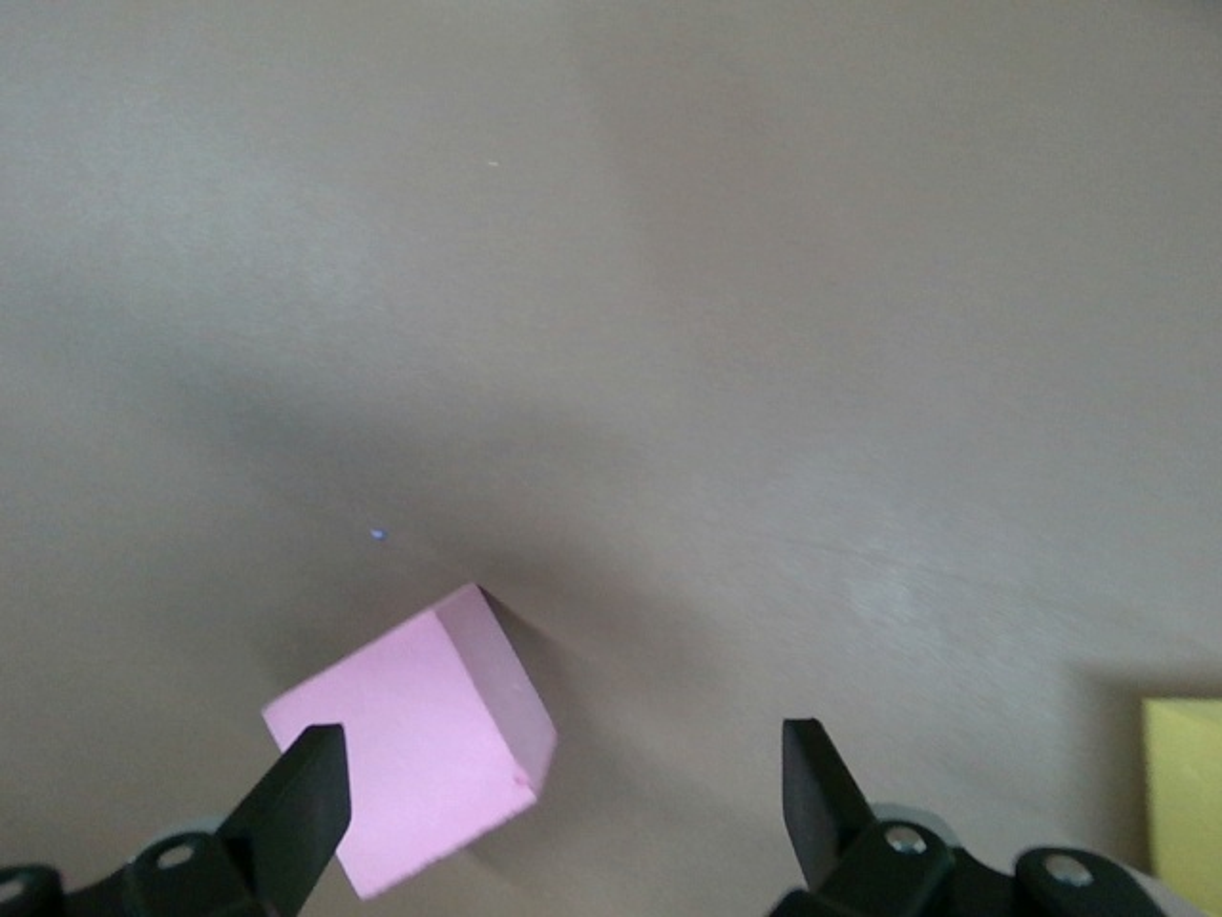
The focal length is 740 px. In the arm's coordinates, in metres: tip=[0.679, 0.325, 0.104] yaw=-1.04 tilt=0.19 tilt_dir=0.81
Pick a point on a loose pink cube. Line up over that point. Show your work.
Loose pink cube: at (411, 765)
Where the gripper would land: (599, 643)
Gap right in the picture ~ -0.051 m
Gap up in the picture ~ -0.024 m
Picture right, in the arm's axes = (cos(yaw), sin(yaw)) = (cos(-1.04), sin(-1.04)) = (0.506, -0.862)
Picture up, in the arm's axes = (-sin(yaw), cos(yaw)) = (0.862, 0.506)
Move = gap right * picture right + gap up * picture up = -0.051 * (0.506, -0.862) + (-0.024) * (0.862, 0.506) = (-0.046, 0.032) m
Goal = tip + move = (0.679, 0.325) + (-0.046, 0.032) = (0.633, 0.357) m
Distance to move = sqrt((-0.046)**2 + 0.032**2) = 0.056 m
Already lined up (within 0.02 m)? 0.056 >= 0.02, so no
